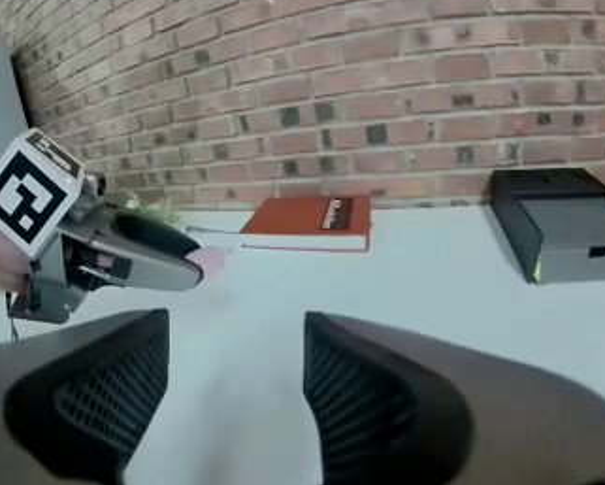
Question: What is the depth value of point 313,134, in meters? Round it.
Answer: 0.59m

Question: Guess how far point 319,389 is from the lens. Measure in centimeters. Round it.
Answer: 10cm

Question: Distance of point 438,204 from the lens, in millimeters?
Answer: 620mm

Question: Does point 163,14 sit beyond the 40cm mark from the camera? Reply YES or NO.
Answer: YES

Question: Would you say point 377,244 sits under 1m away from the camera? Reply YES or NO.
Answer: YES

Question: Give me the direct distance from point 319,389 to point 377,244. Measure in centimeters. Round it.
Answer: 46cm

